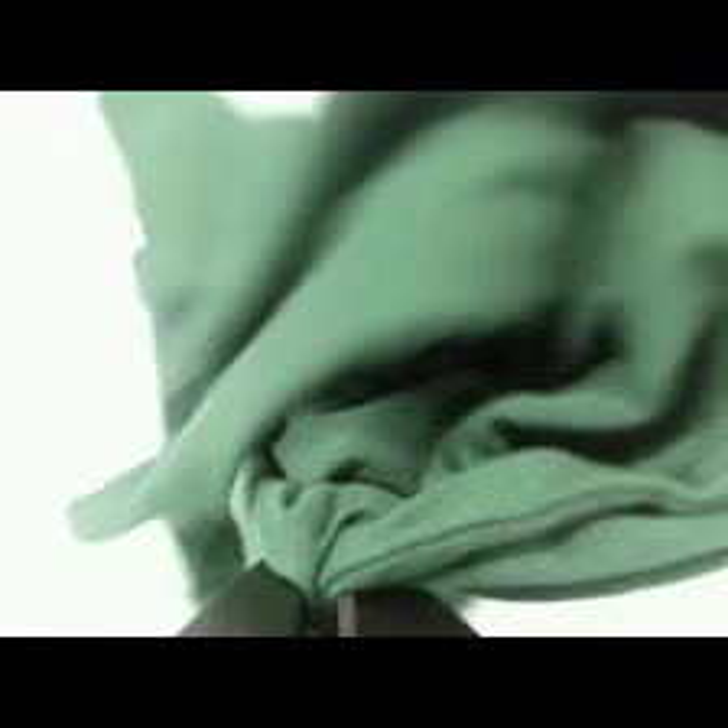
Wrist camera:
In terms of distance to the camera, between the surface at (92, 154) and the surface at (24, 414) the larger belongs to the surface at (24, 414).
Going straight from the surface at (24, 414) to the surface at (92, 154) covers 6.6 in.
